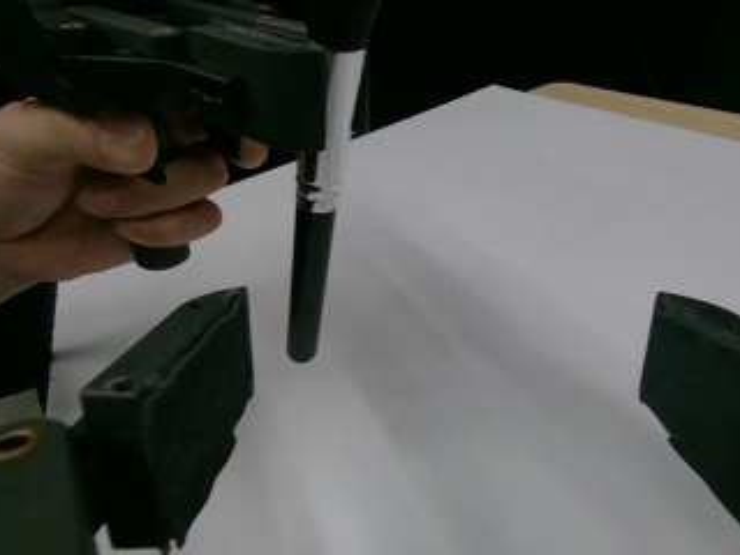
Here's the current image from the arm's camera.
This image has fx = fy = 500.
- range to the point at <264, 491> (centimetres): 22.1
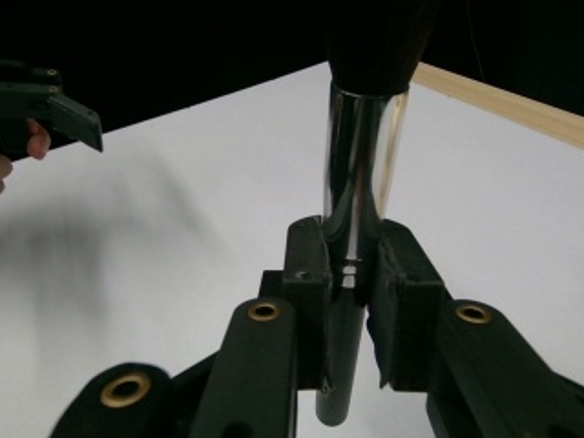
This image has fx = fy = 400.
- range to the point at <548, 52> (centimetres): 121.1
